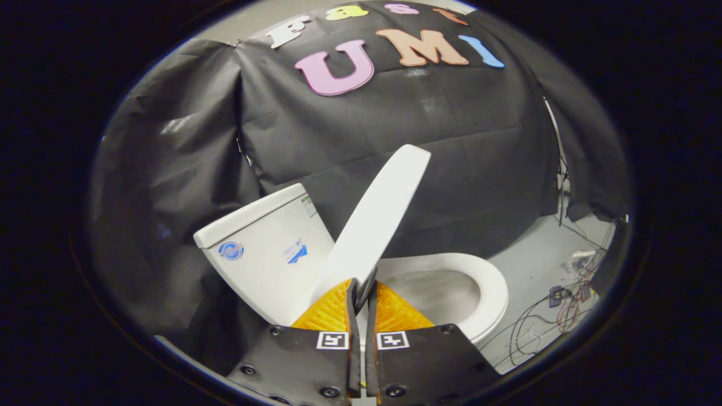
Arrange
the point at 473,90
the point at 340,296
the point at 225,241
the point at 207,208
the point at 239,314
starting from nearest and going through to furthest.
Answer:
the point at 340,296 < the point at 225,241 < the point at 239,314 < the point at 207,208 < the point at 473,90

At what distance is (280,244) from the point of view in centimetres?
33.6

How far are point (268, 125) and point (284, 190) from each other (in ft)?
1.44

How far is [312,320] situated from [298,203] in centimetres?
36.9

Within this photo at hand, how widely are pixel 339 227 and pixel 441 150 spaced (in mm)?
487

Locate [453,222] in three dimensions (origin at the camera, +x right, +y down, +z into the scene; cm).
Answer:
(33.3, 5.2, 64.6)

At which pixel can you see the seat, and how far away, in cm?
(489, 285), 21.3 cm

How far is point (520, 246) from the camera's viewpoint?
638mm

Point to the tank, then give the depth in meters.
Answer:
(265, 248), 0.302 meters

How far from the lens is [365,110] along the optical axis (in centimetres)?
54.4

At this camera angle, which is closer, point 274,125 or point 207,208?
point 207,208

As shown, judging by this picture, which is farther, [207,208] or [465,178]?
[465,178]

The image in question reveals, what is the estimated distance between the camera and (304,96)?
54.8 centimetres

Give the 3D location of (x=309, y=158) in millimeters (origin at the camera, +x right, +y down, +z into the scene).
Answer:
(-200, -215, 617)

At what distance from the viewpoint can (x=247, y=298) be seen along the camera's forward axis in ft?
0.80

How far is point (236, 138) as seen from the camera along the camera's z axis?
55.3 centimetres

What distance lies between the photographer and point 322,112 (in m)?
0.56

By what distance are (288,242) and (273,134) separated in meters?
0.52

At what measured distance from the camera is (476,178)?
0.58 metres

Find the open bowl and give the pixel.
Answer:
(437, 296)
